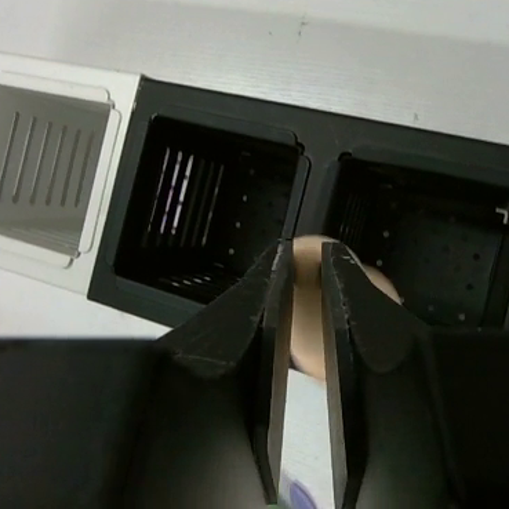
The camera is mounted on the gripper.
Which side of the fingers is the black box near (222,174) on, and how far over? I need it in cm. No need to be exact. 5 cm left to line up with the black box near (222,174).
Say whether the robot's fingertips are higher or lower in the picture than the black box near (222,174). The robot's fingertips are lower in the picture.
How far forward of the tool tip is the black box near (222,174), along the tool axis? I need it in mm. The black box near (222,174) is 136 mm ahead.
